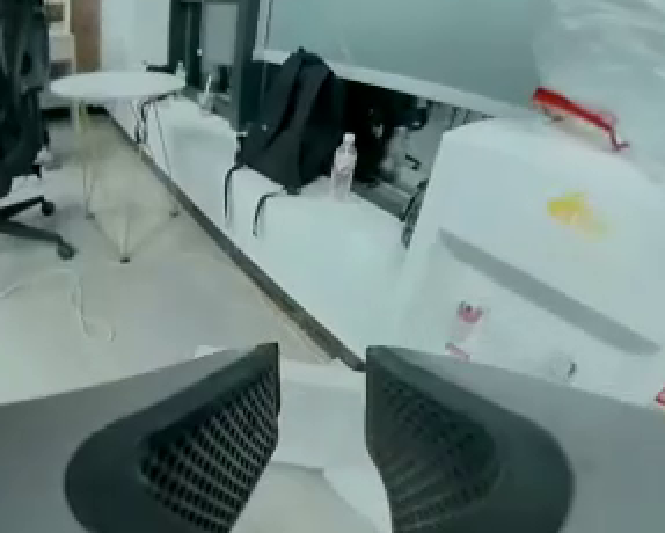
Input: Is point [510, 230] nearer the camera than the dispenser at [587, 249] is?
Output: No
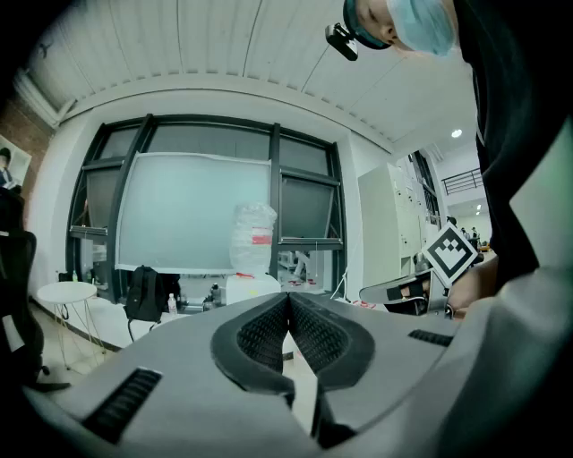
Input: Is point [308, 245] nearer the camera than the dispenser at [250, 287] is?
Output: No
